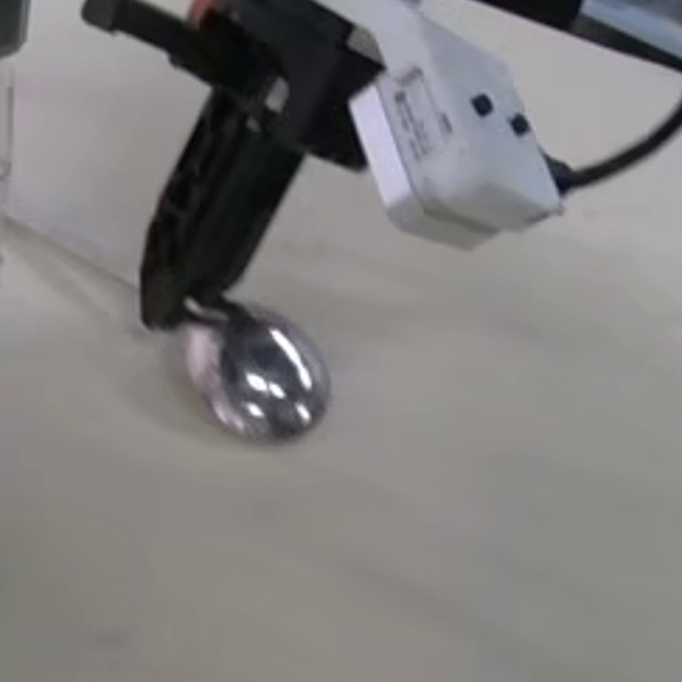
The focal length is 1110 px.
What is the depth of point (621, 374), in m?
0.41
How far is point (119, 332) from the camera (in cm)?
34.7
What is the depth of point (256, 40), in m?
0.30
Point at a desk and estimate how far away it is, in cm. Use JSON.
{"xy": [413, 663], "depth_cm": 28.1}
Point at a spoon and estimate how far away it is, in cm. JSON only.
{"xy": [262, 377], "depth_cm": 33.4}
